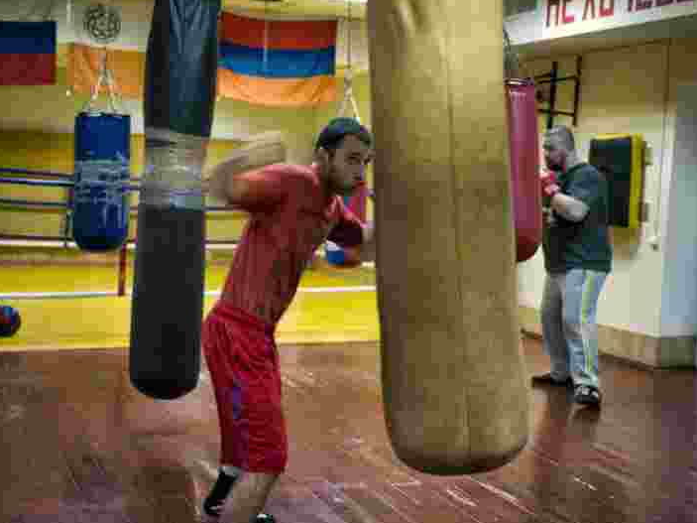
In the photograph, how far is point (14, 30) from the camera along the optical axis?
307 inches

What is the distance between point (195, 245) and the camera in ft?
11.6

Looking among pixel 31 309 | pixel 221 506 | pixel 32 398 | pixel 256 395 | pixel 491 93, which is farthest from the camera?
pixel 31 309

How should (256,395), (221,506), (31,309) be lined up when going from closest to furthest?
1. (256,395)
2. (221,506)
3. (31,309)

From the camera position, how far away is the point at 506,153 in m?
2.07

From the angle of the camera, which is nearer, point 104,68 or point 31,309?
point 104,68

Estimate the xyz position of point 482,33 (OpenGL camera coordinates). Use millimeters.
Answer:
(278, 474, -2025)

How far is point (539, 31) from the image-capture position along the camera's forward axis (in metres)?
6.85

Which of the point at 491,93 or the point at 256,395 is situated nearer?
the point at 491,93

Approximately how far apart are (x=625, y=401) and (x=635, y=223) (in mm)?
1609

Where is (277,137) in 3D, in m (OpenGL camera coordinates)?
(-0.19, 0.32, -2.52)

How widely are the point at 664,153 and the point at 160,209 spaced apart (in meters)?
4.35

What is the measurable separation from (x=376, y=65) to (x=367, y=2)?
167 millimetres

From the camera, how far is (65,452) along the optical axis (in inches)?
165

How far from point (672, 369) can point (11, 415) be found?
4342 mm

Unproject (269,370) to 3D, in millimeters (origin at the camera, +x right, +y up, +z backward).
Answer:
(-227, -312, -2770)

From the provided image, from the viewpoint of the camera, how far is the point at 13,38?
7802 mm

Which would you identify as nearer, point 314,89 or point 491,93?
point 491,93

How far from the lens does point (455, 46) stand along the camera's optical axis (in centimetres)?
199

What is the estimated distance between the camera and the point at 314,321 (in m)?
8.12

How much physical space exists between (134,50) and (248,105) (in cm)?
378

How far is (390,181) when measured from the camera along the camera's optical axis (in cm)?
205

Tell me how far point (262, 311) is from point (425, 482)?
5.01 feet
